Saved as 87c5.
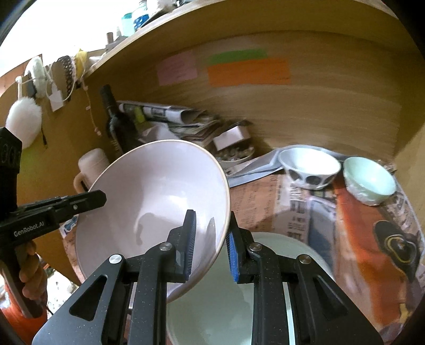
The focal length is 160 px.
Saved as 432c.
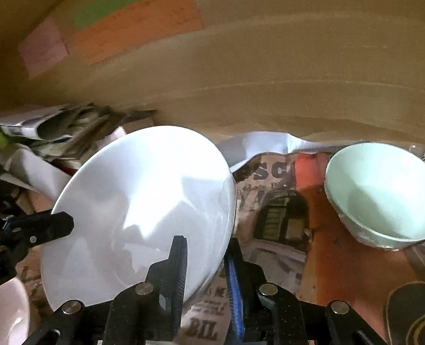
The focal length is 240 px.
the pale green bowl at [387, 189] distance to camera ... 23 centimetres
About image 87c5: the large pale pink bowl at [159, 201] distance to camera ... 17 centimetres
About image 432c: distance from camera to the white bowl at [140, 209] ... 18 centimetres
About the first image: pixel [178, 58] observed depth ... 37 centimetres
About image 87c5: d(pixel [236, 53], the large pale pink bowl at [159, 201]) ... 36 centimetres
